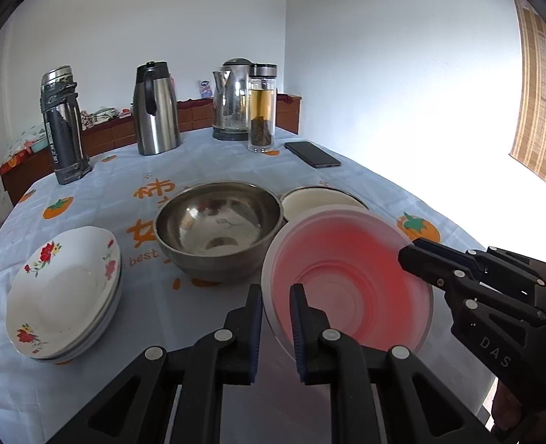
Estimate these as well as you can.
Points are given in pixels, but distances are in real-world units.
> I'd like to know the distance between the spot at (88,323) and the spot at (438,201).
1.704 metres.
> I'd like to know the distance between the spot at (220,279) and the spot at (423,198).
1.617 metres.
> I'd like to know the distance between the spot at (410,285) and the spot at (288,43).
2.979 metres.
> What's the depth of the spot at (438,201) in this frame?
1.243 metres.
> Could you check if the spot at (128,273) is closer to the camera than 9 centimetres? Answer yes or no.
No.
